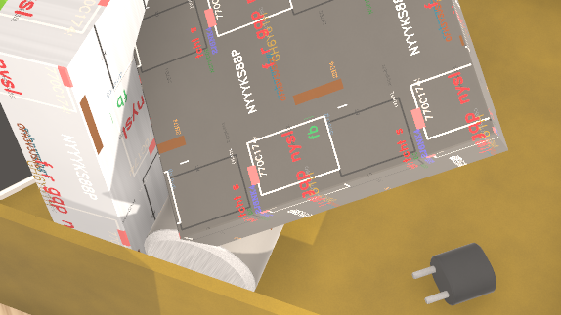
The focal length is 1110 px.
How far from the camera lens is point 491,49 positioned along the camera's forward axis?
83.2cm

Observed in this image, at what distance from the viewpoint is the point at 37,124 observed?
605 mm

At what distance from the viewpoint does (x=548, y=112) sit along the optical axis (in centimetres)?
79.9

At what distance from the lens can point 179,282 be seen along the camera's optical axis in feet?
1.923

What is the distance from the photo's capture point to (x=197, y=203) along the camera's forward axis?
23.40 inches

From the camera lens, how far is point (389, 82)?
0.571 m

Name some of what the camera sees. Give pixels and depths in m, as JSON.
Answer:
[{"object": "charger", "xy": [460, 274], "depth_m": 0.693}]

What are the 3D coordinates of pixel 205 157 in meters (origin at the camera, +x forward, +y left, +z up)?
(0.597, 0.040, 0.000)

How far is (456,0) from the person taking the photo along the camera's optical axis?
612mm

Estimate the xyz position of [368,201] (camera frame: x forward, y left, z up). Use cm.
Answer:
(75.3, -6.0, -3.0)

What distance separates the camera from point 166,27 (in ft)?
2.019
